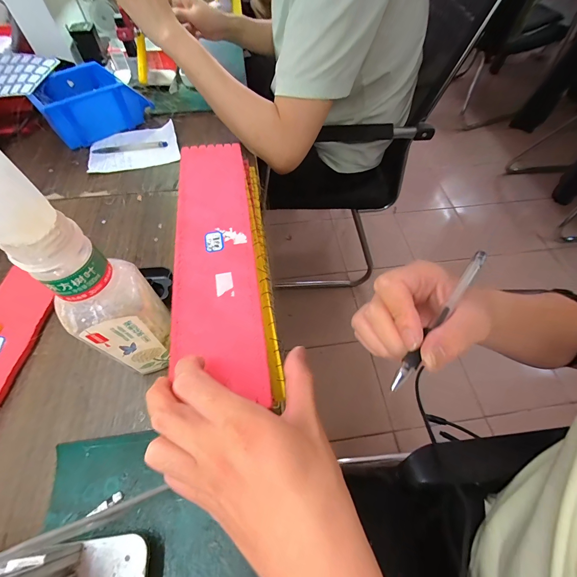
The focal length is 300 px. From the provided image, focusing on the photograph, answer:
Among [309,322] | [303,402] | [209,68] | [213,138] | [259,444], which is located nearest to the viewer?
[259,444]

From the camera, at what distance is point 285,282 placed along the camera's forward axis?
3.831 ft

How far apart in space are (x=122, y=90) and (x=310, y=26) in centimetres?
33.7

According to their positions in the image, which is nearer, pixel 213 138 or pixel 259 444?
pixel 259 444

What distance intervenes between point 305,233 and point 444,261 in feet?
1.967

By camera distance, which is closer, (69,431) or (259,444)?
(259,444)

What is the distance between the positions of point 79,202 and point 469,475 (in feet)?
2.097

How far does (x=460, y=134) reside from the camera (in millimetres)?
1638

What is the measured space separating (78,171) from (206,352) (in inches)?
18.05

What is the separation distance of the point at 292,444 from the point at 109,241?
1.299 feet

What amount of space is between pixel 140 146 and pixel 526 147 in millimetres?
1691

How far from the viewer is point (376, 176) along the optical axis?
80.5 centimetres

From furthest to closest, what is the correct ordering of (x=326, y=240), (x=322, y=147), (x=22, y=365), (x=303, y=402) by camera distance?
1. (x=326, y=240)
2. (x=322, y=147)
3. (x=22, y=365)
4. (x=303, y=402)

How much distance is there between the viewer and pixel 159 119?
1.963 ft

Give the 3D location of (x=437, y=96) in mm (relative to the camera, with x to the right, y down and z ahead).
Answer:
(329, -423, 652)

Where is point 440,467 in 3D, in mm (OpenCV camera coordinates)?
(167, 197, 326)

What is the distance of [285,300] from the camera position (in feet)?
3.675

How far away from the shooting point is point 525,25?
1412 millimetres

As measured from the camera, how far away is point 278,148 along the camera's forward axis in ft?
1.645

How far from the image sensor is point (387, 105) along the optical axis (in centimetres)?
63.9

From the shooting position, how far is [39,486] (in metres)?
0.274

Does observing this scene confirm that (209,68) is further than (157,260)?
Yes

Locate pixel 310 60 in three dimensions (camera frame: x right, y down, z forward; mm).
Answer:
(30, -320, 416)
